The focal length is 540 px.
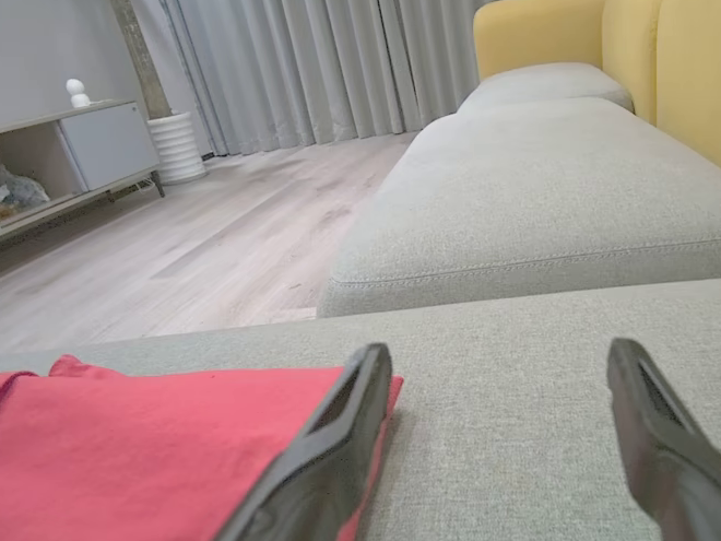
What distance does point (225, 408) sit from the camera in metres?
0.253

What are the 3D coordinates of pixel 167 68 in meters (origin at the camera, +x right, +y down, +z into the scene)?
(-1.171, -1.260, 3.842)

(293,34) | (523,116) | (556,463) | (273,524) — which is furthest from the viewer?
(293,34)

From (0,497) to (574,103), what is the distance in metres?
1.345

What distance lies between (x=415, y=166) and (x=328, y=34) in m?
3.021

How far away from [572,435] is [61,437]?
0.739ft

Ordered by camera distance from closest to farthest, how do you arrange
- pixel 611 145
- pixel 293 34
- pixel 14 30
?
pixel 611 145 → pixel 14 30 → pixel 293 34

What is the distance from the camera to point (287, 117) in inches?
155.66

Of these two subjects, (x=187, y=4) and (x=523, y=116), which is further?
(x=187, y=4)

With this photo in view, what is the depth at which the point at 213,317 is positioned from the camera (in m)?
1.495

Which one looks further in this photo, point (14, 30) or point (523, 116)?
point (14, 30)

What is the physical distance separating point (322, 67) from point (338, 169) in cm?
112.8

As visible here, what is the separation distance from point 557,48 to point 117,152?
7.006ft

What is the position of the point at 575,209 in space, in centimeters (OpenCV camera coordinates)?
(24.5, -7.3, 59.2)

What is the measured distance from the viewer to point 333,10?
3595 mm

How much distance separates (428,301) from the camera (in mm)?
581

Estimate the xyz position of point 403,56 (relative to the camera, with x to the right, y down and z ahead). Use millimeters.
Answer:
(285, -1363, 3571)

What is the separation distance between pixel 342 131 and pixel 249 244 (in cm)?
205.0

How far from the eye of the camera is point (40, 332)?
1.683m

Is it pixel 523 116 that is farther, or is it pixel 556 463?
pixel 523 116

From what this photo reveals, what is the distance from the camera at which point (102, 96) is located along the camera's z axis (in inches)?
130.06

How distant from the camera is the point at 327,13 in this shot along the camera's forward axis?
11.859ft

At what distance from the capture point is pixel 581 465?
0.695ft
